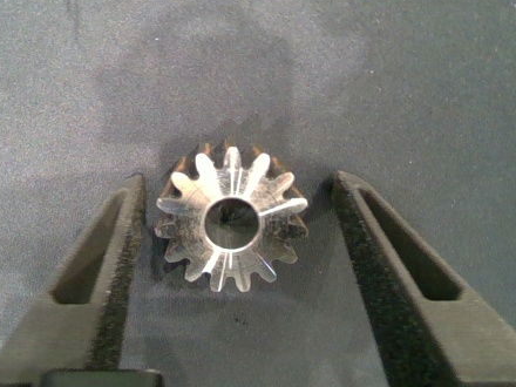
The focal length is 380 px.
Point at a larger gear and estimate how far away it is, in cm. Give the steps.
Pixel: (229, 223)
Edge pixels: (165, 191), (288, 241)
Size in the image = √((288 − 165)² + (241 − 191)²) = 133 px
Real size ≈ 3.7 cm
Depth = focal length × real size ÷ size in the image = 380 × 3.7 ÷ 133 = 10.6 cm
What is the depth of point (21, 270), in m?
0.138
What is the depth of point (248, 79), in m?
0.116
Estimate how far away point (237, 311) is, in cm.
14.0
